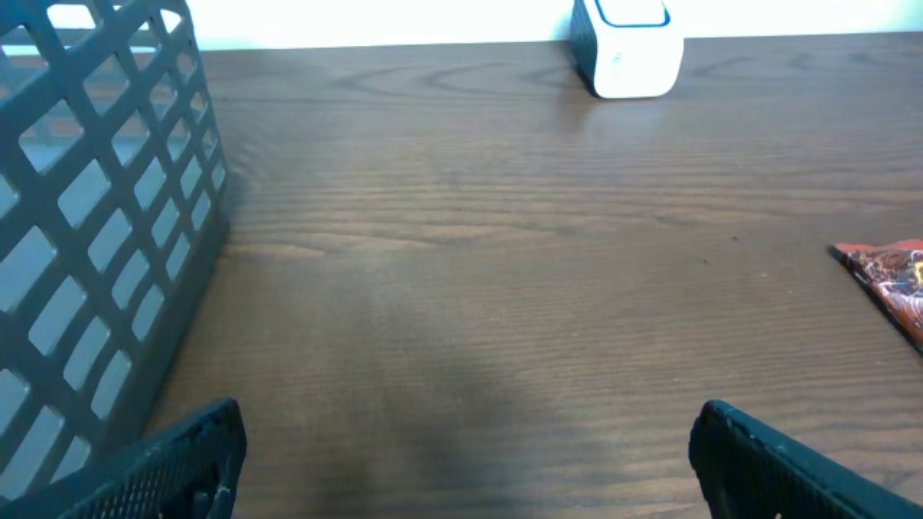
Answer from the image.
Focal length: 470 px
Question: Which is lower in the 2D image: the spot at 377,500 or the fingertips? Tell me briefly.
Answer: In the 2D image, the spot at 377,500 appears lower than the fingertips.

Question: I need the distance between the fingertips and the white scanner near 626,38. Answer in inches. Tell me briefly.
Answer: About 17.2 in from the white scanner near 626,38.

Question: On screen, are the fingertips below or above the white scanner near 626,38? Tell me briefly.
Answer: The fingertips appear below the white scanner near 626,38 in the photo.

